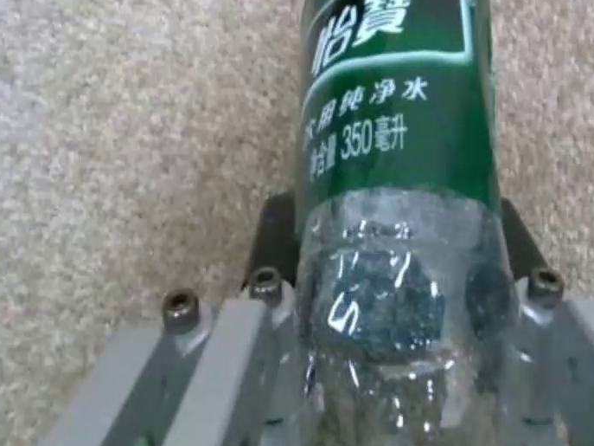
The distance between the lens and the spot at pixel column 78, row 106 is 159 millimetres.
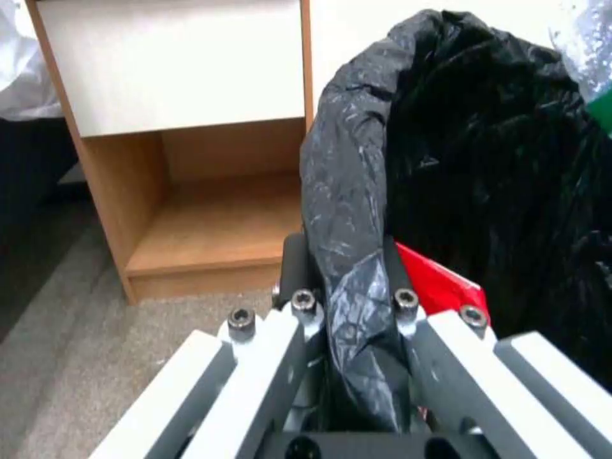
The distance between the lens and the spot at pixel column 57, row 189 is 919 millimetres.
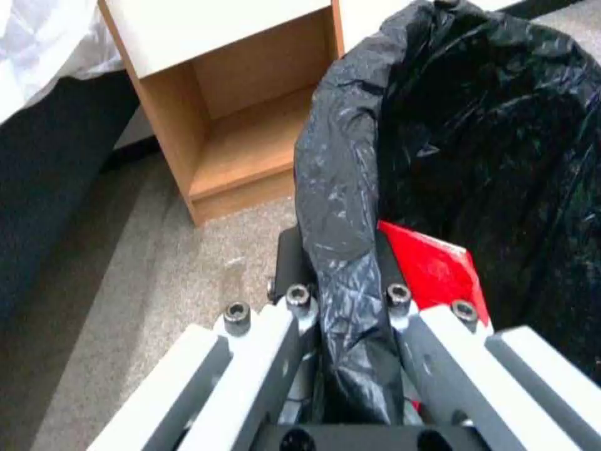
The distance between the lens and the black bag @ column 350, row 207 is 98 millimetres.
